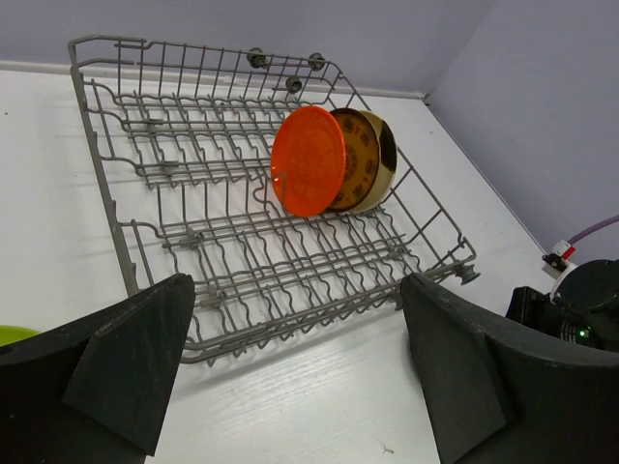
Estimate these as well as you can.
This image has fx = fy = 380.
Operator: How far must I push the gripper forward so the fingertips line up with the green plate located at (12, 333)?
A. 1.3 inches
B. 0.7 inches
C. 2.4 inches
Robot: C
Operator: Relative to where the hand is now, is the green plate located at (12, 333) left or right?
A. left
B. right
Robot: A
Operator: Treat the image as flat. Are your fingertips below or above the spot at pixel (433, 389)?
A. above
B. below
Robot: A
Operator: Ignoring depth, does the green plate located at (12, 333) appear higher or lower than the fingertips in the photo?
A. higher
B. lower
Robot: B
